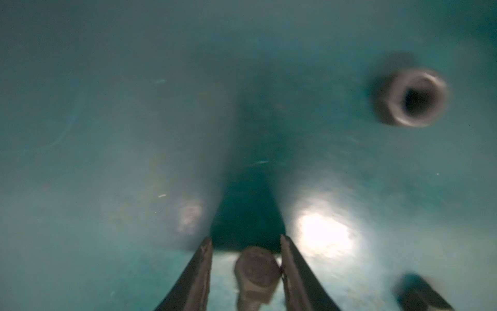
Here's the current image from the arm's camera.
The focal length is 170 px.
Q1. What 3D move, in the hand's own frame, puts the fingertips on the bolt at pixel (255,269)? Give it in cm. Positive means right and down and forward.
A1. [0.5, 0.2, -0.8]

